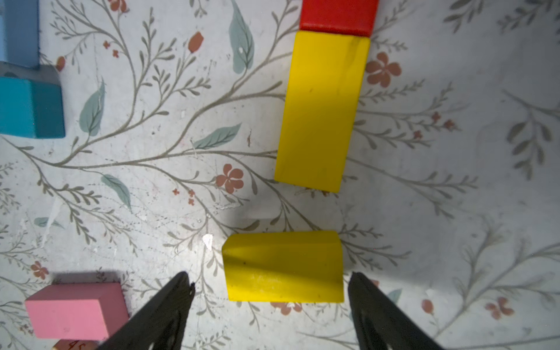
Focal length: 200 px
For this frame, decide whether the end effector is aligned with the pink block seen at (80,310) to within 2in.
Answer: no
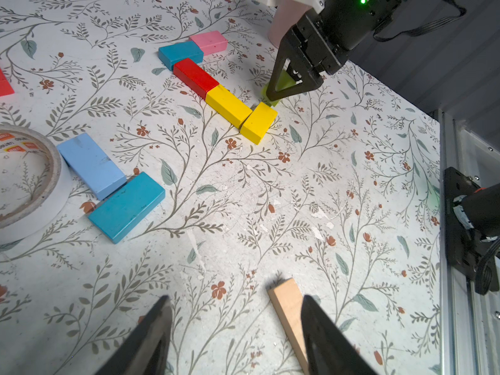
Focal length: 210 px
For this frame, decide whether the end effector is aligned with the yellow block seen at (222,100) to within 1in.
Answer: no
